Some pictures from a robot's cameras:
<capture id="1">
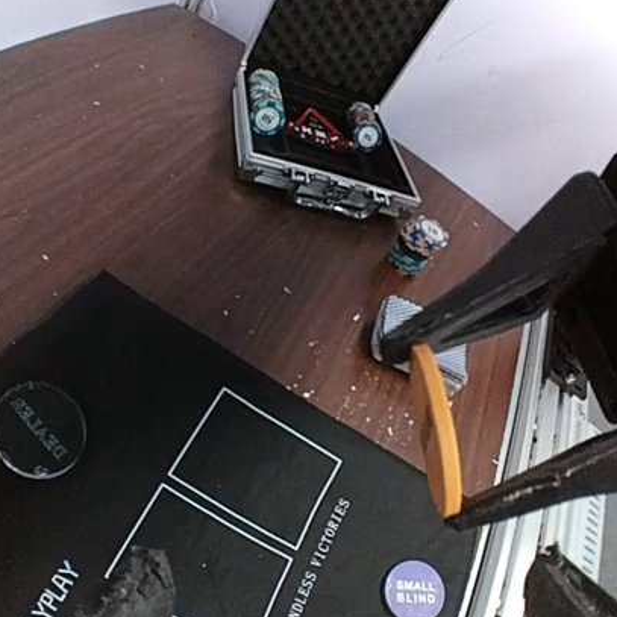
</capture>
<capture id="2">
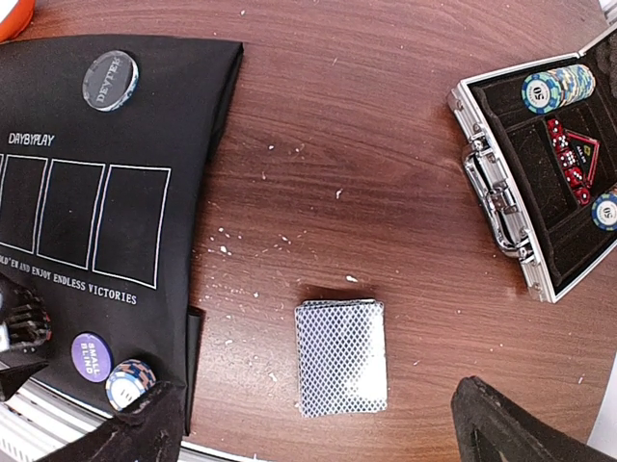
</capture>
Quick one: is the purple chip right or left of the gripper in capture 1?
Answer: right
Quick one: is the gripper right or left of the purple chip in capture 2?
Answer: right
